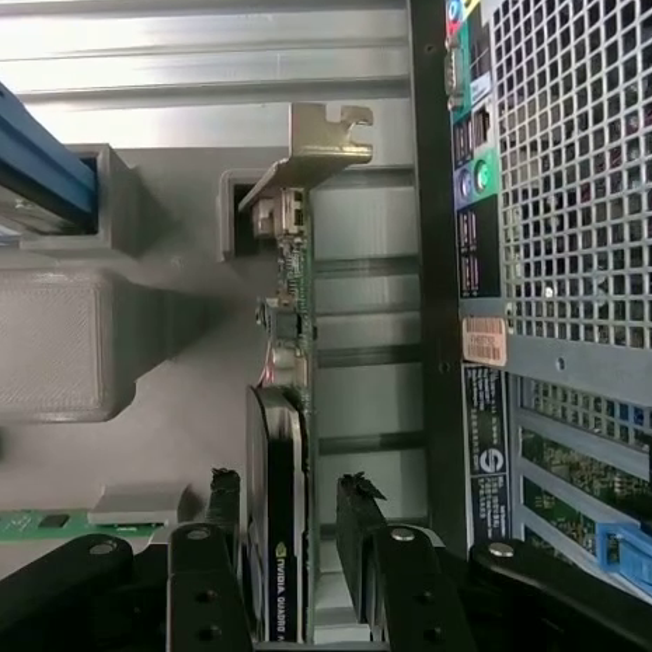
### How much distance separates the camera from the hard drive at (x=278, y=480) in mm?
approx. 167 mm

